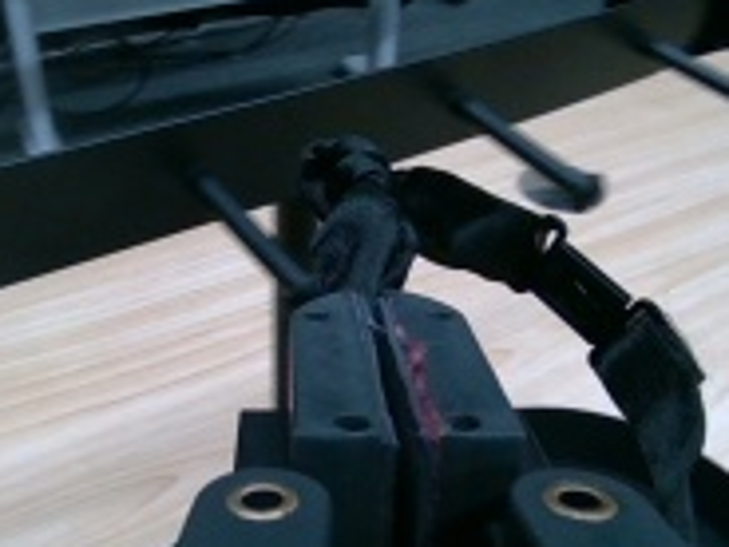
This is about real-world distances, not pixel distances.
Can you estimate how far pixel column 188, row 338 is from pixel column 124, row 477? 8.1cm.
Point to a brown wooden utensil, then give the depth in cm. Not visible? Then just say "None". None
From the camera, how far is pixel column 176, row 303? 40.8cm.
